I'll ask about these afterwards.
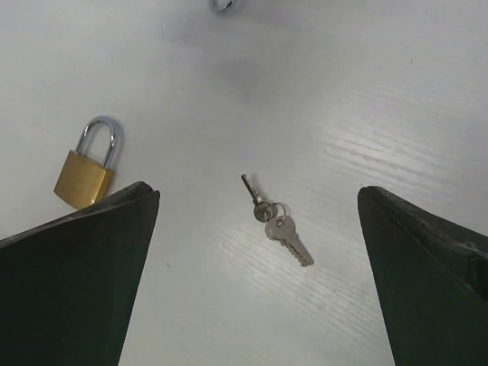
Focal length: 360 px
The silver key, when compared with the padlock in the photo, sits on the right.
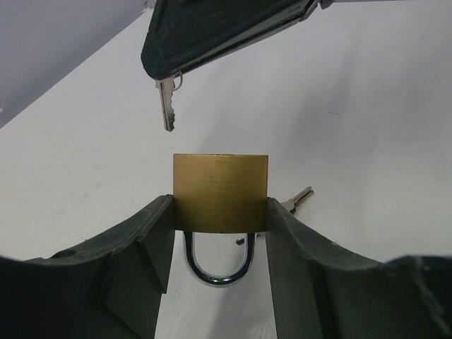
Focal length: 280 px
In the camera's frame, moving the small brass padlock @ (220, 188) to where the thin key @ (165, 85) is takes 1.1 inches to the left, 2.1 inches up and 0.1 inches forward.
